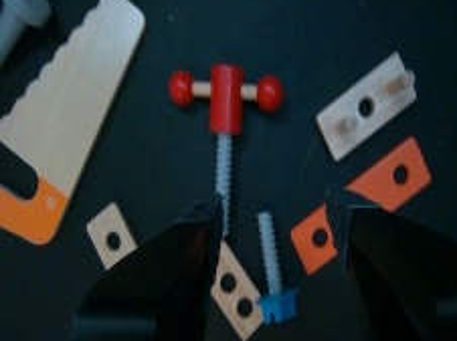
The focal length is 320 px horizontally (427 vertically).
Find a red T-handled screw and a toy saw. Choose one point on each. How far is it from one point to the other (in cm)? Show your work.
Red T-handled screw: pixel (223, 95), depth ≈ 22.7 cm
Toy saw: pixel (71, 91), depth ≈ 24.4 cm
Difference across the image ≈ 12.0 cm
Depth difference = 24.4 - 22.7 = 1.7 cm
Straight-line distance = √(difference across the image² + depth difference²) = √(12.0² + 1.7²) = 12.1 cm
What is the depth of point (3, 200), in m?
0.249
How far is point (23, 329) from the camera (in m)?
0.259
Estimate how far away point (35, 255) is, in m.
0.256
